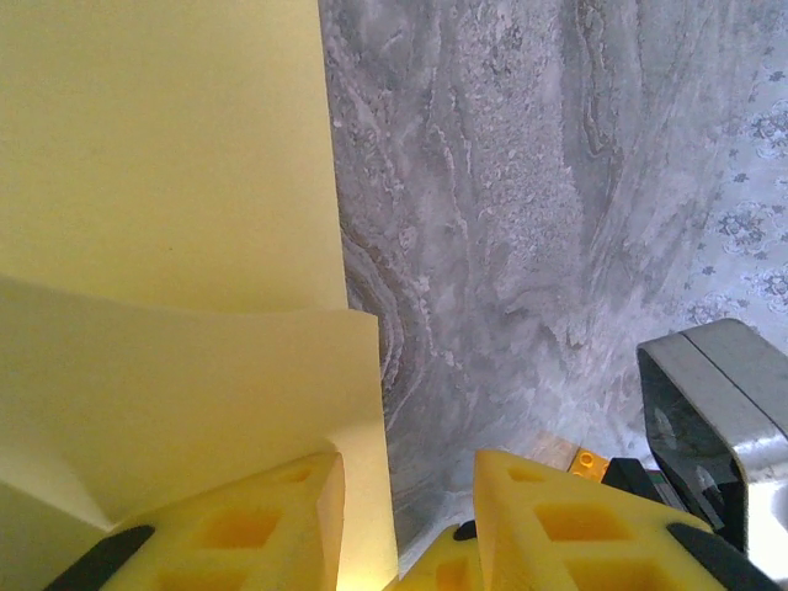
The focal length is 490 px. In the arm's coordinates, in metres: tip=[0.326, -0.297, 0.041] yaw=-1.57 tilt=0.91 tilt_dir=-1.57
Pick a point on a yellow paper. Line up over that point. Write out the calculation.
Yellow paper: pixel (154, 406)
Where the gripper would land: (346, 441)
Error right in the picture ≈ -0.035 m
Error up in the picture ≈ 0.030 m
Picture right, in the arm's axes = (cos(yaw), sin(yaw)) = (cos(-1.57), sin(-1.57)) = (0.001, -1.000)
Picture up, in the arm's axes = (-sin(yaw), cos(yaw)) = (1.000, 0.001)
Move = error right * picture right + error up * picture up = -0.035 * (0.001, -1.000) + 0.030 * (1.000, 0.001) = (0.030, 0.035) m
Target = tip + move = (0.326, -0.297) + (0.030, 0.035) = (0.356, -0.262) m
Distance to move = sqrt(0.030^2 + 0.035^2) = 0.046 m
Lined up to begin with (within 0.02 m)? 0.046 >= 0.02, so no
